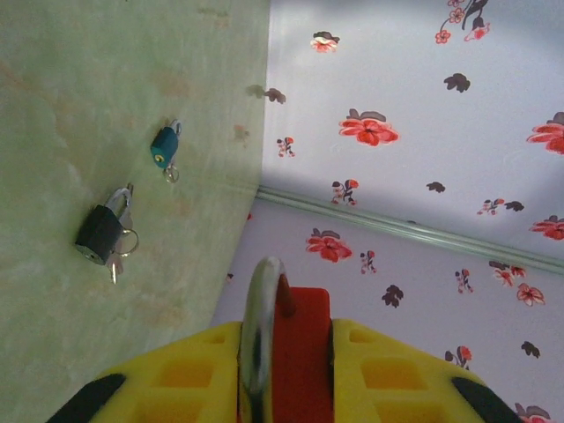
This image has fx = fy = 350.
Q1. Give me the depth of the red padlock located at (304, 358).
A1. 3.2 inches.

Q2. In this picture, how far from the camera is the key located at (114, 270)?
A2. 10.2 inches.

Q3. From the camera, how far is point (526, 167)?
A3. 26.5 inches.

Q4. Check whether the distance from the camera to point (490, 174) exceeds 20 inches.
A4. Yes.

Q5. Compute the depth of point (482, 173) in camera coordinates.
A5. 28.1 inches.

Q6. I want to know how far point (120, 89) is from the camera.
A6. 8.4 inches.

Q7. Point (98, 331) and point (288, 326): which one is nearer to the camera?
A7. Point (288, 326).

